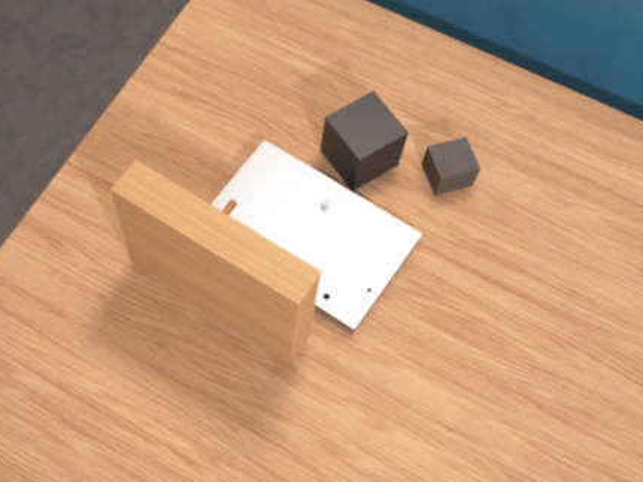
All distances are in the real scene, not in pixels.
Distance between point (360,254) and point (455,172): 0.14 meters
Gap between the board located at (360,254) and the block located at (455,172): 0.06 meters
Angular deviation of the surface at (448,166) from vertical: 90°
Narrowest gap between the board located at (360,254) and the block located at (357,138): 0.01 meters
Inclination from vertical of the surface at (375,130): 90°
